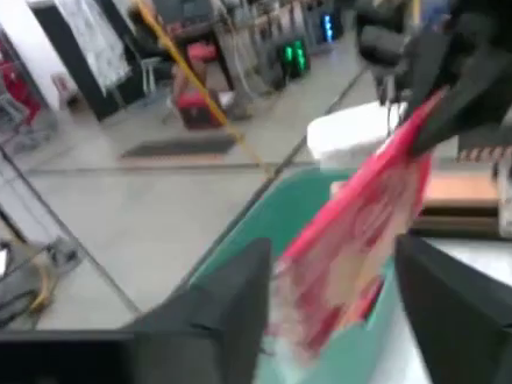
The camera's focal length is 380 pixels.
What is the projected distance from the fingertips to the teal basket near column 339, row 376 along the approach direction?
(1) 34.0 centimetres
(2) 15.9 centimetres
2
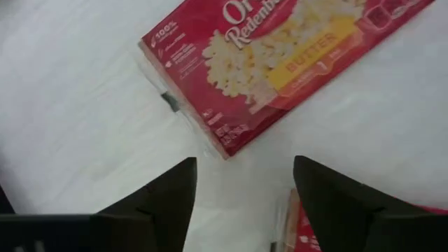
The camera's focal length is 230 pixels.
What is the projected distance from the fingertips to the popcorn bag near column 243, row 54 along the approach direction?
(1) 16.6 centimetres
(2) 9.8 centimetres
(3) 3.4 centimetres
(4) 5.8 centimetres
4
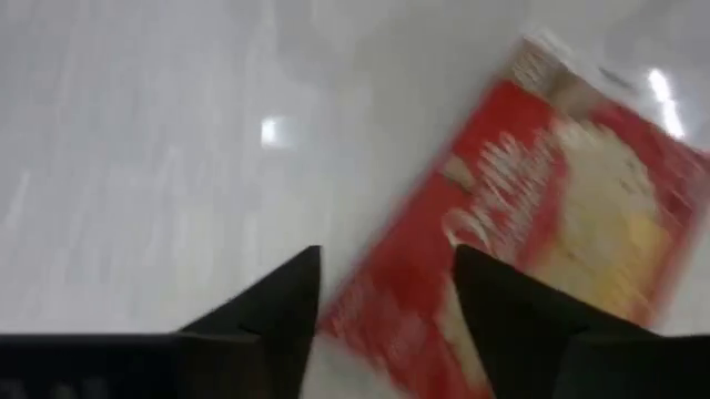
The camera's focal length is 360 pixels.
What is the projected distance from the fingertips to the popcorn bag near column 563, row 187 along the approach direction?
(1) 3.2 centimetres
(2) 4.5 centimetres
2
